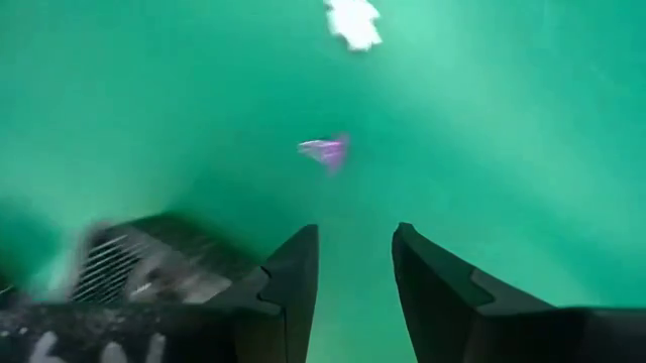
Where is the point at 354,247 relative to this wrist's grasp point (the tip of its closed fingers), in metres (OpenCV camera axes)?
(0.007, 0.022, 0.096)

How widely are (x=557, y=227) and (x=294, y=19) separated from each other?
7.38 inches

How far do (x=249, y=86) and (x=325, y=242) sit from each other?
4.07 inches

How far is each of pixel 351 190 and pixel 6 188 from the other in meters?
0.224

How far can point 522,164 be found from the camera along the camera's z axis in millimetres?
180

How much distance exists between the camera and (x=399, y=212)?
19.6 centimetres

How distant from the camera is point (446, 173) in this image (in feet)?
0.612

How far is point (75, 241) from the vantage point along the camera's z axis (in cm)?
22.0

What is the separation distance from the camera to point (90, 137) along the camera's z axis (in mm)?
199

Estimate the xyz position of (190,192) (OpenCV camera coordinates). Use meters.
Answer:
(-0.085, 0.006, 0.204)

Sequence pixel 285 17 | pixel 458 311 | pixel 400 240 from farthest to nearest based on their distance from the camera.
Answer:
pixel 285 17 → pixel 400 240 → pixel 458 311

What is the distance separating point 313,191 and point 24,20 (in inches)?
7.43

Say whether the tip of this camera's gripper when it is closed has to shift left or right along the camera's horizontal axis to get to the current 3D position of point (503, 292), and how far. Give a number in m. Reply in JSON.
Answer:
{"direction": "right", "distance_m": 0.023}

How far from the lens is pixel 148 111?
0.192 m

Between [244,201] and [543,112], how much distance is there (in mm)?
175

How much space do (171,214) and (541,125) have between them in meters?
0.223

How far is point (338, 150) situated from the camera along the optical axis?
7.46 inches

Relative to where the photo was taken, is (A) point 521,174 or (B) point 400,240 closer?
(B) point 400,240

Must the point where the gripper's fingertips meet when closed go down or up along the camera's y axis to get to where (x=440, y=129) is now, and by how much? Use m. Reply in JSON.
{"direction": "up", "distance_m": 0.048}

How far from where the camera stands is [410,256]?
0.282ft

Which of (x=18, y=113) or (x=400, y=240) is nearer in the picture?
(x=400, y=240)

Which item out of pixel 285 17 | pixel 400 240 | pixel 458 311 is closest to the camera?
pixel 458 311

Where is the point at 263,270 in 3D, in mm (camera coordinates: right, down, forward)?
(-14, 19, 72)

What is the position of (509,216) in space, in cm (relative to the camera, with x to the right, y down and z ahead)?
(10.5, 1.9, 18.8)

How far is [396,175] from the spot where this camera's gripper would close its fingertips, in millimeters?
89

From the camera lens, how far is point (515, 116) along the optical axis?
174 mm

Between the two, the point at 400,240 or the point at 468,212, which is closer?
the point at 400,240
